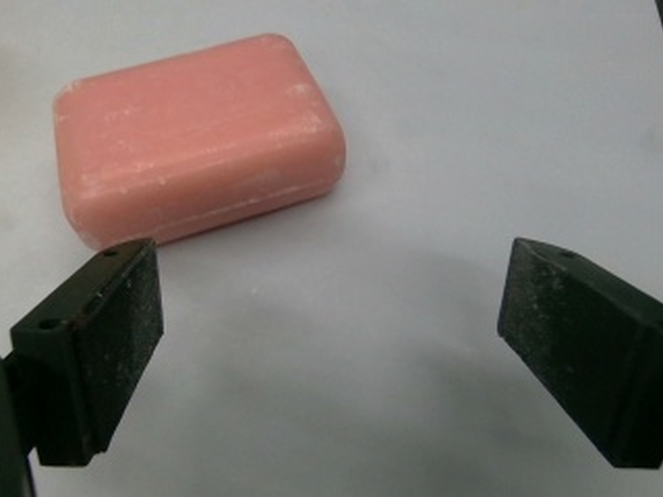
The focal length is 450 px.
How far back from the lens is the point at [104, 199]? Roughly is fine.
approximately 0.11 m
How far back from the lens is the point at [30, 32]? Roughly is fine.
approximately 0.18 m
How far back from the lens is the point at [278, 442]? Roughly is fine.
approximately 0.11 m
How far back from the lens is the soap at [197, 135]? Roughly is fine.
approximately 0.12 m
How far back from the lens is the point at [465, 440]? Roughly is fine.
approximately 0.11 m
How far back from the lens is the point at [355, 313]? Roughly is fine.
approximately 0.13 m
